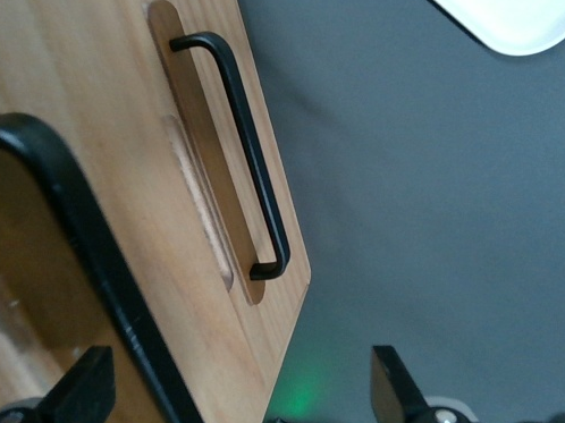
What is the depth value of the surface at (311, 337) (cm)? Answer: I'd say 51.7 centimetres.
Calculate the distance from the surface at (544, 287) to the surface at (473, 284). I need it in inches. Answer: Best guess: 2.3 inches.
